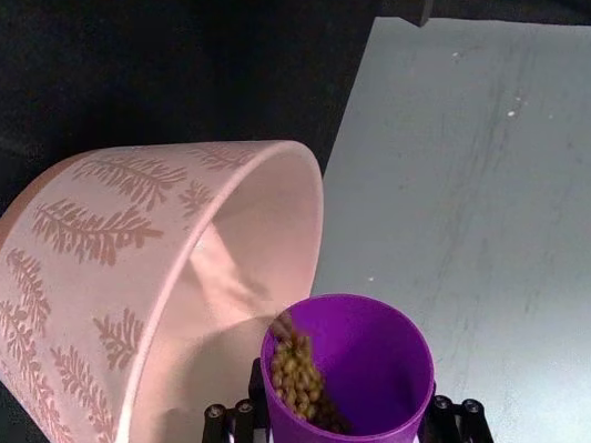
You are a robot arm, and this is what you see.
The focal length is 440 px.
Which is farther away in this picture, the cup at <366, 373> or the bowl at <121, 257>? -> the cup
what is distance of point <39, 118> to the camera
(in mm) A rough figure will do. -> about 142 mm
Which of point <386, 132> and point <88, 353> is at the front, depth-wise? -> point <88, 353>
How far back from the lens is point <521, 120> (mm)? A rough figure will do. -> about 688 mm
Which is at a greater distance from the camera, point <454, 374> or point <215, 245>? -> point <454, 374>
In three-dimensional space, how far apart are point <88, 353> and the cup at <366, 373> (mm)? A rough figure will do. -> about 98 mm
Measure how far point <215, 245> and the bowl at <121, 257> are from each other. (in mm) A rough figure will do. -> about 107 mm
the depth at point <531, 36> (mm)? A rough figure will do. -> about 705 mm
